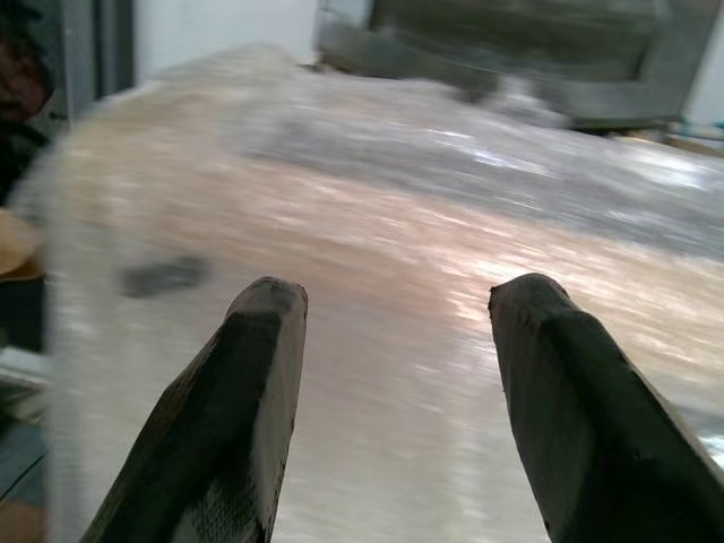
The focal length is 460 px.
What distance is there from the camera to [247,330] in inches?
2.77

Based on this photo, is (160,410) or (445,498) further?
(445,498)

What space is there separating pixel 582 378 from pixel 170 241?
21.5 cm

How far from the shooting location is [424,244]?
0.205m

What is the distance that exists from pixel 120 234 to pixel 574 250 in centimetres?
22.6

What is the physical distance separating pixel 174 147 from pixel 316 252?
99 millimetres

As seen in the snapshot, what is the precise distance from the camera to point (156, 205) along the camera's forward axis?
0.231m

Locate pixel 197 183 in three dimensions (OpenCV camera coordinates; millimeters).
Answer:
(-81, -40, 226)

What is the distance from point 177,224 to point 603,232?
0.205 m

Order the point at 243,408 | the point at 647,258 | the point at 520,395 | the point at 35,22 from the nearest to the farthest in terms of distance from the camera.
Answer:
the point at 243,408
the point at 520,395
the point at 647,258
the point at 35,22

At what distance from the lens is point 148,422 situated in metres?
0.062

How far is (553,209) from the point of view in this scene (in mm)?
217

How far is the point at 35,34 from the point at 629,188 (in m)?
1.083

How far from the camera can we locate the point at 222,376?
63mm

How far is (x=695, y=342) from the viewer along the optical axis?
19.2cm

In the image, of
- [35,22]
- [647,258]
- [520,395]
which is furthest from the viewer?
[35,22]

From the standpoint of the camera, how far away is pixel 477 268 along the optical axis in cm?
20.2

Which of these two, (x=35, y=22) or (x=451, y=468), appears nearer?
(x=451, y=468)

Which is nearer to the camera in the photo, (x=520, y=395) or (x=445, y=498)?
(x=520, y=395)

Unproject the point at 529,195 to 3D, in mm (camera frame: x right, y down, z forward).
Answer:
(82, -34, 223)

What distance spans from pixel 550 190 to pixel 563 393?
0.588 ft

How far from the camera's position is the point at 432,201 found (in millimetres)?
212

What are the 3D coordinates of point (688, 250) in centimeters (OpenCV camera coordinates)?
(14.7, -0.6, 20.5)
